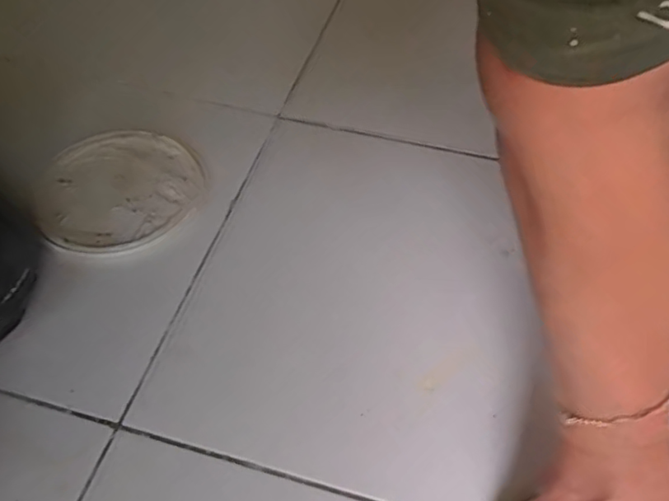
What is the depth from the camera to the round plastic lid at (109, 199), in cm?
60.6
